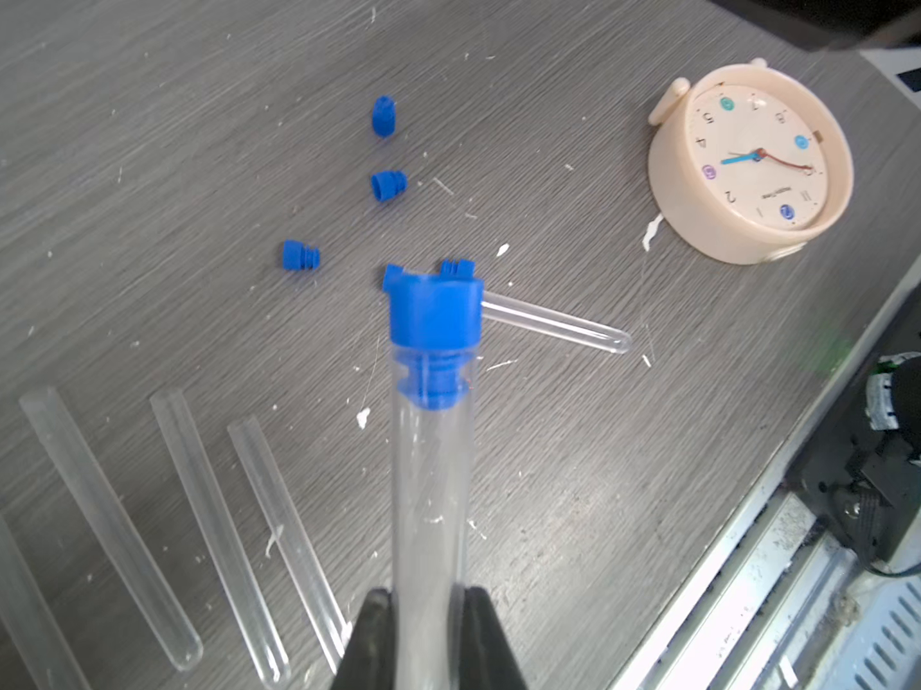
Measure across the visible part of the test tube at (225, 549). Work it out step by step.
Physical span ~ 15.6 cm
Endpoints: (164, 392), (281, 689)
Apparent span = sqrt((281 - 164)**2 + (689 - 392)**2) = 319 px
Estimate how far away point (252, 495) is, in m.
0.230
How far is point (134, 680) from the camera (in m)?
0.205
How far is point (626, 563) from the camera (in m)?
0.249
